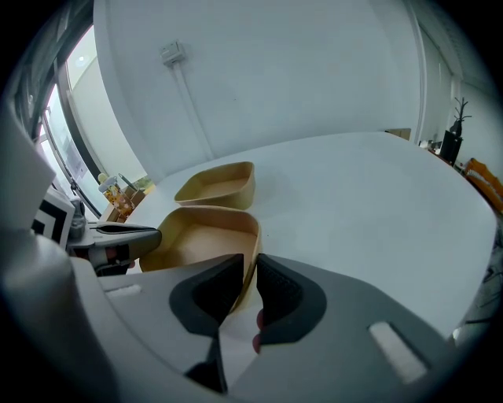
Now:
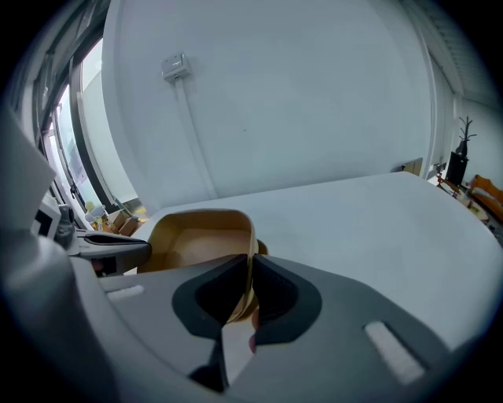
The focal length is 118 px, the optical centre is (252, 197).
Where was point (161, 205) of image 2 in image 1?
[165, 173]
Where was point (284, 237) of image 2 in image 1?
[268, 170]
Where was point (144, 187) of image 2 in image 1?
[149, 159]
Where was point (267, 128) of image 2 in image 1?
[253, 97]
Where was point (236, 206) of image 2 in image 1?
[231, 160]
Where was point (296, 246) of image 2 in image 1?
[277, 174]
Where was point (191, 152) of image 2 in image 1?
[190, 122]
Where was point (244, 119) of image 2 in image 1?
[233, 91]
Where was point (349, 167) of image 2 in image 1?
[329, 128]
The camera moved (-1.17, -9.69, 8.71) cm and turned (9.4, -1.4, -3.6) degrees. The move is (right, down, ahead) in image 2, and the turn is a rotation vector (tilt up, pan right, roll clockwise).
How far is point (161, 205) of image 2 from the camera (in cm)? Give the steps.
Match in image 1: (165, 173)
Lens distortion: too large to triangulate
Depth by eye ≈ 48.2 cm
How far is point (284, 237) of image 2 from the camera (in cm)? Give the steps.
Match in image 1: (268, 170)
Lens distortion: small
Corrected for the turn = (268, 170) rotated by (-9.4, 1.4, 3.6) degrees = (272, 191)
Parallax in y = 191 − 237 = -46 px
Pixels from centre = 191 − 197 = -6 px
Depth = (focal length × move down − pixels from centre × move ahead) ÷ parallax = (118 × (-9.69) − (-6) × 8.71) ÷ (-46) = (-1143.42 − (-52.26)) ÷ (-46) = -1091.16 ÷ (-46) = 23.7 cm
